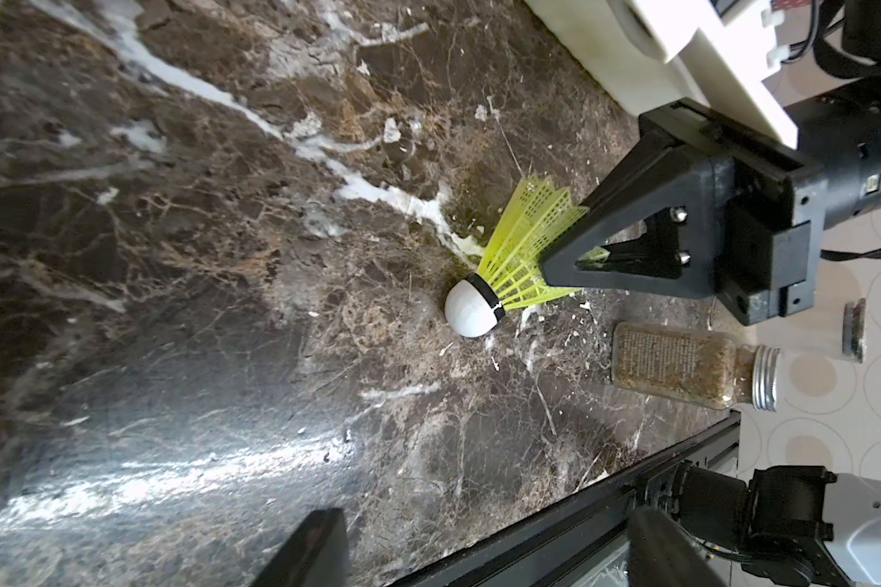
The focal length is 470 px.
how far till the fingertips are even with the pinched shuttlecock at pixel (507, 284)
(in centimetres) 13 centimetres
The gripper needs to line up with the pinched shuttlecock at pixel (507, 284); what side-to-side move does that take (centimetres)? 1 centimetre right
